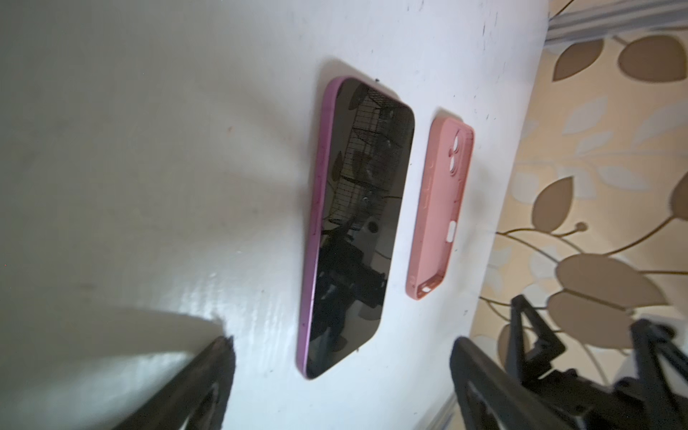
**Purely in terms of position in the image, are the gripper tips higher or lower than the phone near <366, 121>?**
lower

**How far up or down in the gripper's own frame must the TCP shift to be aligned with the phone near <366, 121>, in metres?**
up: 0.072 meters

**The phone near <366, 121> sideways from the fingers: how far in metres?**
right: 0.012 meters

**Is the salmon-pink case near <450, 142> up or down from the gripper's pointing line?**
up

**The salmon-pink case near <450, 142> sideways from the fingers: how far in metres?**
right: 0.097 meters

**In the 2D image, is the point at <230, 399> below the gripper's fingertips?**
yes

